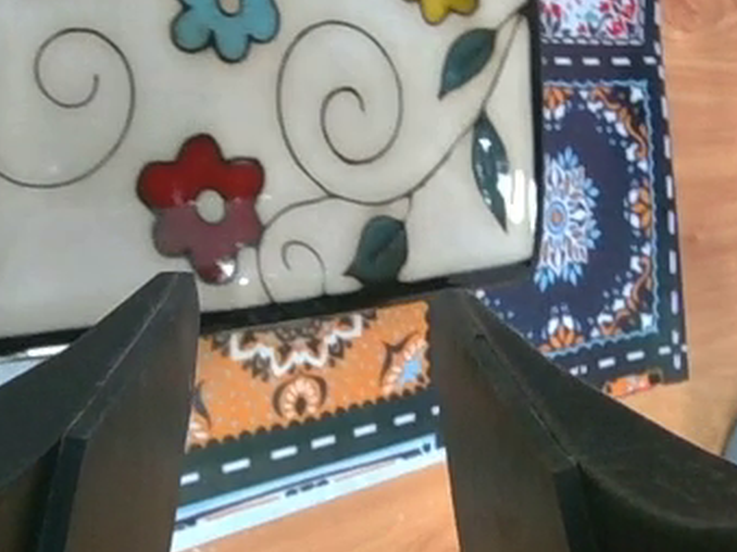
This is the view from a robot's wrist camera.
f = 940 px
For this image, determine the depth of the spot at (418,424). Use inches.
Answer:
~12.5 in
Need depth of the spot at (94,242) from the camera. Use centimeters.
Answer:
~22.9 cm
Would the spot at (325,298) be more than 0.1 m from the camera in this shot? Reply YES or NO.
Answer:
YES
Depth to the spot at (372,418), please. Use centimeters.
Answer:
~30.4 cm
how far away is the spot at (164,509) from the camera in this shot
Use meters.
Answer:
~0.122 m
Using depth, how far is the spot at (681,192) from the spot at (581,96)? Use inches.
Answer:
~3.0 in
